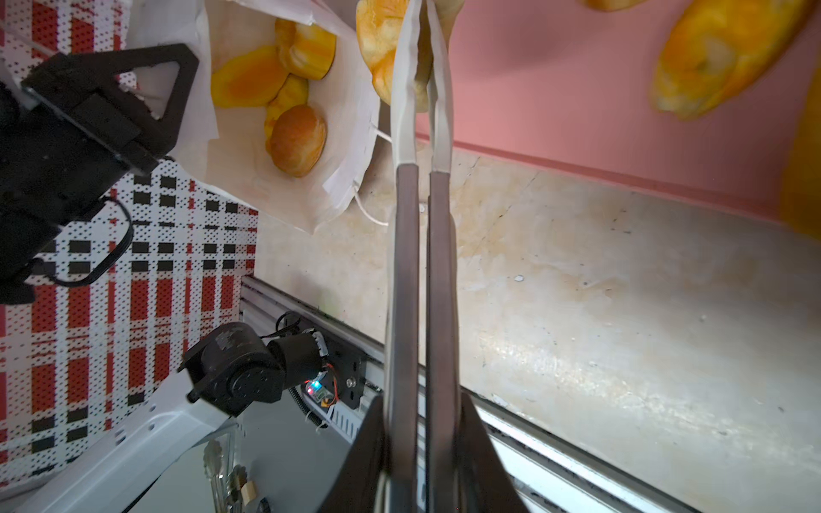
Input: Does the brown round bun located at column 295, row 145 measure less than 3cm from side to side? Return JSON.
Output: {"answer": false}
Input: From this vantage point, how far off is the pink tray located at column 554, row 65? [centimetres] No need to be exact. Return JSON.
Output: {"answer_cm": 22}
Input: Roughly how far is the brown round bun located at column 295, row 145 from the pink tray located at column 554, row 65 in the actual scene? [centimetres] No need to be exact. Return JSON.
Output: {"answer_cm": 31}
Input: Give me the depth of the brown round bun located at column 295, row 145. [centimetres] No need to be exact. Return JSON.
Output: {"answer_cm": 38}
